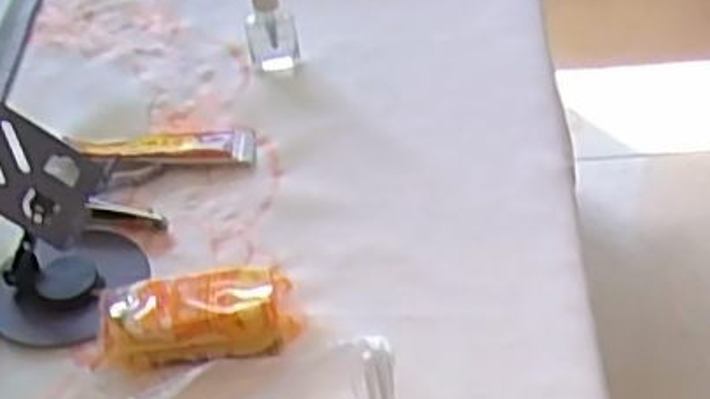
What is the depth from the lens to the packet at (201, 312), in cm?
48.2
